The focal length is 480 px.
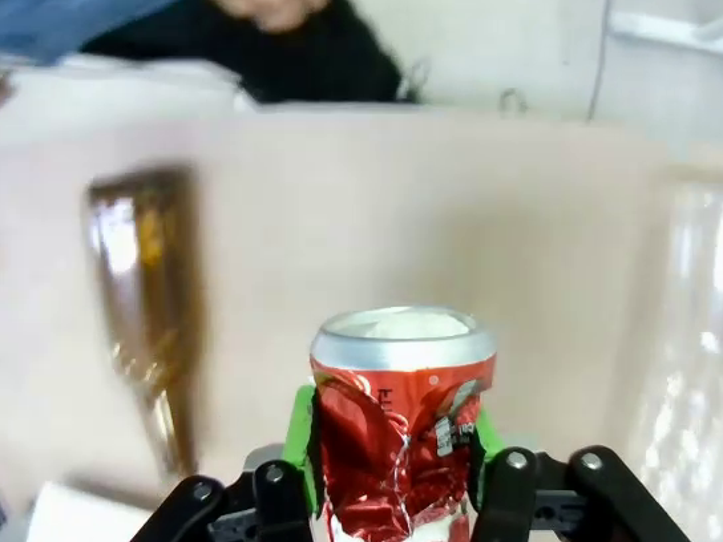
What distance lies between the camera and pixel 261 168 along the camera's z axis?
0.829 ft

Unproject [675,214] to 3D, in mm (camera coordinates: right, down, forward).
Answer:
(164, -32, 217)

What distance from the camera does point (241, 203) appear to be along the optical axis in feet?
0.85

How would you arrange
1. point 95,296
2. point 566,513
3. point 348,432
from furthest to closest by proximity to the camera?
point 95,296, point 348,432, point 566,513

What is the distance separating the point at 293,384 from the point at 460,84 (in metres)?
0.93

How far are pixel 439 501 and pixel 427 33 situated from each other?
1085 mm

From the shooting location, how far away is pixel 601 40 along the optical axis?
94.7 cm

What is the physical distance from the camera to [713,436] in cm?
23.9

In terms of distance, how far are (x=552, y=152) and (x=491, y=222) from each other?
48mm

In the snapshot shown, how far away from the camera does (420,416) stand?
11.7 cm

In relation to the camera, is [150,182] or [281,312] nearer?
[150,182]

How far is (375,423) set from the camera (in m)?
0.12

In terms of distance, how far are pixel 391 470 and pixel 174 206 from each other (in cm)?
18.8

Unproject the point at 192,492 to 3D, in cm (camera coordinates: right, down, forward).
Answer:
(-4.1, 5.2, 10.2)

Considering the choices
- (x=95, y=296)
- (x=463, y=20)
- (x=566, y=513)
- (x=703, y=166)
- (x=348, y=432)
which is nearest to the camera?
(x=566, y=513)

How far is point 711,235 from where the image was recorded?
214 millimetres

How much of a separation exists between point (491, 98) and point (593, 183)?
0.89 m

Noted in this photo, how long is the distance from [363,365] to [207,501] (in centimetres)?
5.0

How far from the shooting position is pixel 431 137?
23.4 cm

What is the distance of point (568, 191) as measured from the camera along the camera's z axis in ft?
0.74

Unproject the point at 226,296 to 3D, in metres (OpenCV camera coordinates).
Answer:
(-0.078, 0.015, 0.275)

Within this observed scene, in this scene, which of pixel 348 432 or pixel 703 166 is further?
pixel 703 166

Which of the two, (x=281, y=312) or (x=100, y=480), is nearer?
(x=281, y=312)
